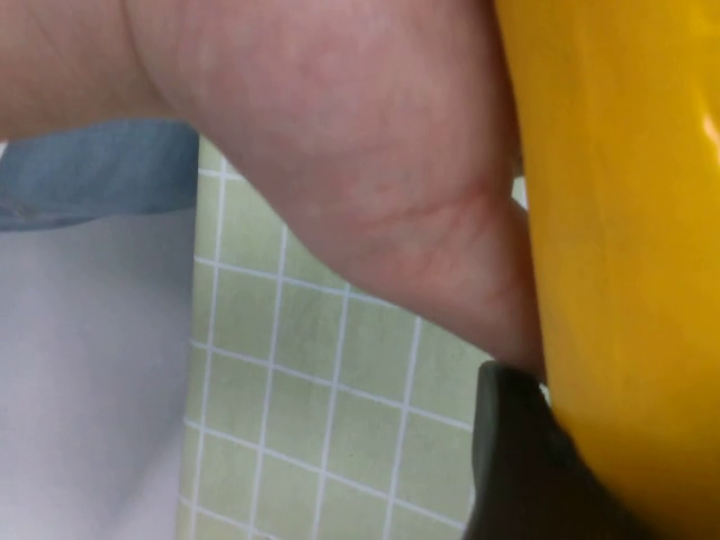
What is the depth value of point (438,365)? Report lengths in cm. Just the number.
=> 32.7
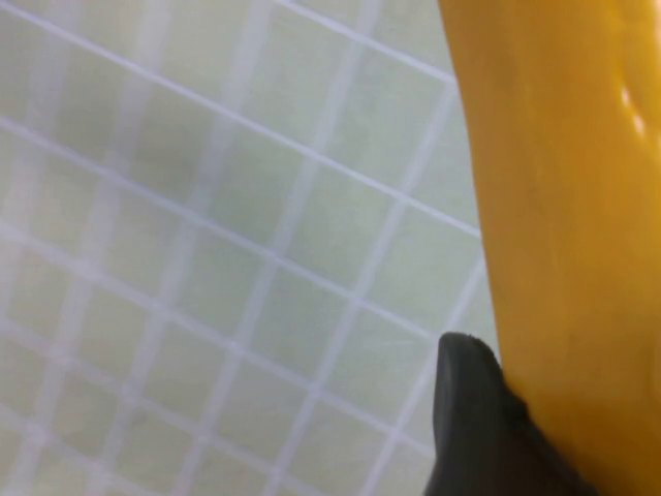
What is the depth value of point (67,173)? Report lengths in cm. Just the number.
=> 29.4
